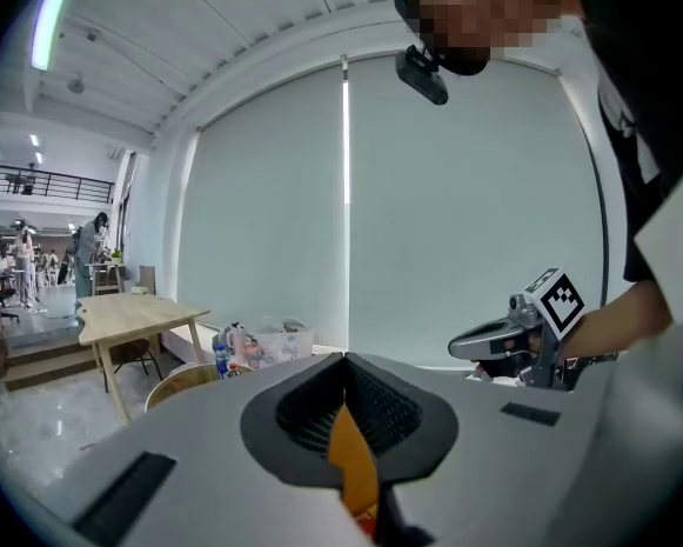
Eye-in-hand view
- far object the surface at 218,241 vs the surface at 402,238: The surface at 218,241.
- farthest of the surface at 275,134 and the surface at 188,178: The surface at 188,178.
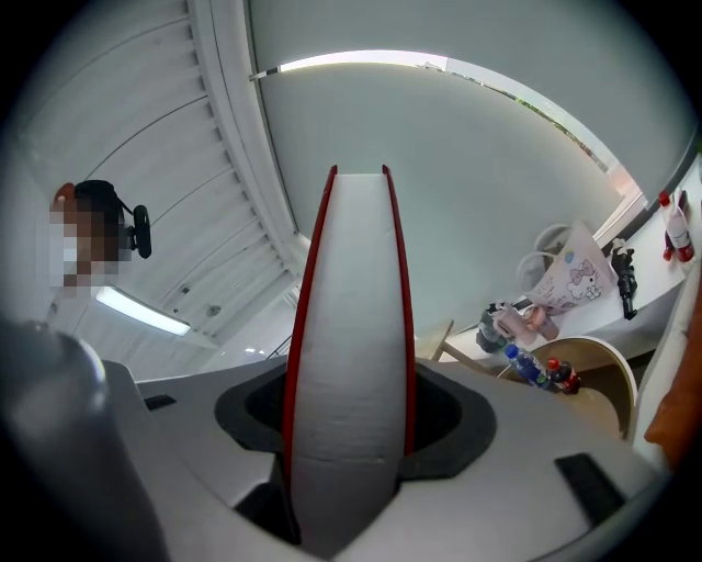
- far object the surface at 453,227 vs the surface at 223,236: The surface at 223,236.
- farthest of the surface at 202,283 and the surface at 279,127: The surface at 202,283.
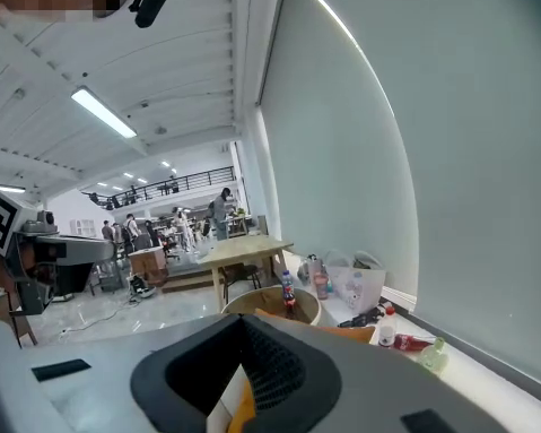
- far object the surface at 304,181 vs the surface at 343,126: The surface at 304,181.
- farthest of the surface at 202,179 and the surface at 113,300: The surface at 202,179.
